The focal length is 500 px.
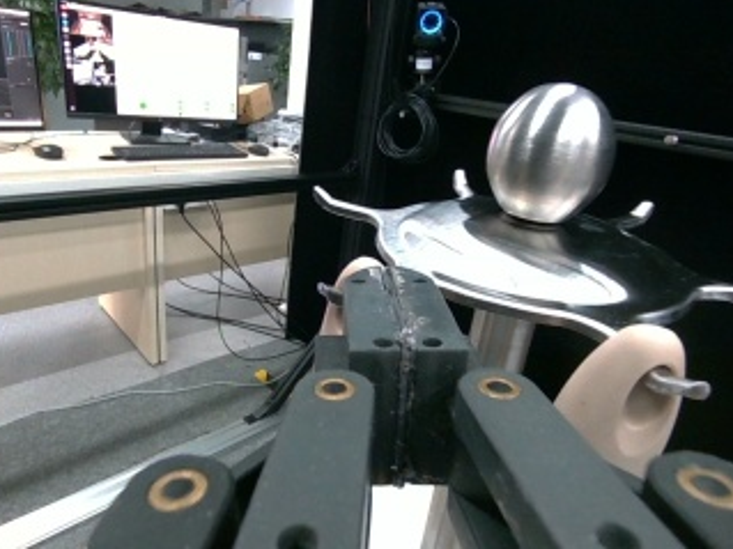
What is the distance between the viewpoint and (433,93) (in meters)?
1.309

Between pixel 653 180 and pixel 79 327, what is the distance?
1974mm

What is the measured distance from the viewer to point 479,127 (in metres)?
1.276

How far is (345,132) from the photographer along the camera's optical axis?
1.415 meters

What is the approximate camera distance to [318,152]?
1.403 m

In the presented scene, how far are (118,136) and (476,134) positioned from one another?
4.191 ft

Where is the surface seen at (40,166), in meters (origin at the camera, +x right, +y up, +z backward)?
(-0.895, 0.297, -1.319)

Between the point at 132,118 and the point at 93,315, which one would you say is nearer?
the point at 132,118

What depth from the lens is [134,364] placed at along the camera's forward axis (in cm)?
175.2

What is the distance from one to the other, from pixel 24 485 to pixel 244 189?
3.097 ft

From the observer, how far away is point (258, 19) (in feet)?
16.345

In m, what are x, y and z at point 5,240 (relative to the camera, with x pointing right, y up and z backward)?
(-0.975, 0.093, -1.296)

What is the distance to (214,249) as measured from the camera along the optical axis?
67.66 inches

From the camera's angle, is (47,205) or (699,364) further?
(699,364)

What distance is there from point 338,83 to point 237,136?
0.751 metres

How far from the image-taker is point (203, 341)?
1.933 meters

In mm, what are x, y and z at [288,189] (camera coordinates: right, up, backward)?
(-210, 228, -1328)

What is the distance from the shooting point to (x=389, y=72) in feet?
4.298

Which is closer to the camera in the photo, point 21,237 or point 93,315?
point 21,237

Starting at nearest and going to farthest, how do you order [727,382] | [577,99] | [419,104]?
[577,99]
[727,382]
[419,104]

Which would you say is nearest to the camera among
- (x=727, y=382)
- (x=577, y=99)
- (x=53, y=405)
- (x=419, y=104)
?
(x=577, y=99)

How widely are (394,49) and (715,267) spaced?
0.887 metres

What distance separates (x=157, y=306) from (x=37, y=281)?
0.388 meters
